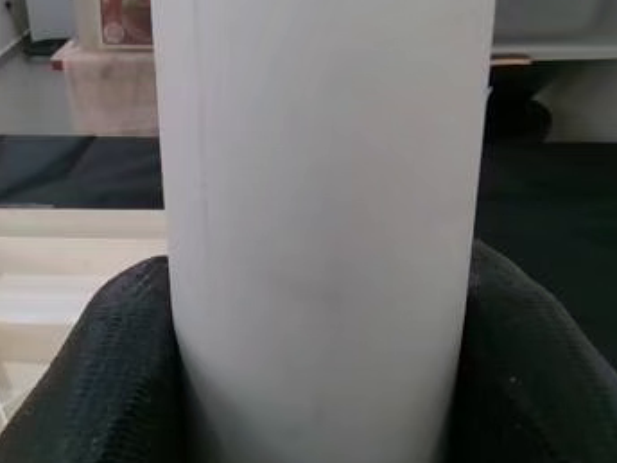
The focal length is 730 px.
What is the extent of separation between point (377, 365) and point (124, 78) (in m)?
1.291

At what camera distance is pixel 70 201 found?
73.8 centimetres

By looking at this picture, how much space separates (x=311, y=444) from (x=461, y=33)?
3.9 centimetres

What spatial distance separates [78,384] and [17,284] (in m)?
0.518

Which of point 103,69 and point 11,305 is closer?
point 11,305

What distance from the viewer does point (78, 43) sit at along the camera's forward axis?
128.9 cm

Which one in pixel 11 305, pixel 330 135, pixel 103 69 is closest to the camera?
pixel 330 135

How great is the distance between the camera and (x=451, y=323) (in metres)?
0.072

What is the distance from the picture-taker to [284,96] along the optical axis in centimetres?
5.9

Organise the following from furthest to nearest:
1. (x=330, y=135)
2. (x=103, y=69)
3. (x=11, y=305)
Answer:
(x=103, y=69) → (x=11, y=305) → (x=330, y=135)

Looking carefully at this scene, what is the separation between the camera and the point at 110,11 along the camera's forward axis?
125.0cm

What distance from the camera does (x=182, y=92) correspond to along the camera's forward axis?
0.208ft

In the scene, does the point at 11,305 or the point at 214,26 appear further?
the point at 11,305

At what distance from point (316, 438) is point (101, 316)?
0.080 ft

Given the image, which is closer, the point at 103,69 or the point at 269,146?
the point at 269,146

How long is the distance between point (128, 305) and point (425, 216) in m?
0.031

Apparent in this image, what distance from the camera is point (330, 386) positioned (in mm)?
67

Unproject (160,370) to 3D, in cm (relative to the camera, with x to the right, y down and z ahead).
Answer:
(-1.4, 1.3, 6.9)

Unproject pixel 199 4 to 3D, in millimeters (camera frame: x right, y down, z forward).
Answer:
(-9, -19, 60)

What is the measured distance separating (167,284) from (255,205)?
0.88 inches

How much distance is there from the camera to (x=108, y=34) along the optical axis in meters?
1.270

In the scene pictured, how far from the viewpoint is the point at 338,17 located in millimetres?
57

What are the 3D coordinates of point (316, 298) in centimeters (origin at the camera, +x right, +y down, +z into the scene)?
(0.1, 0.6, 6.3)
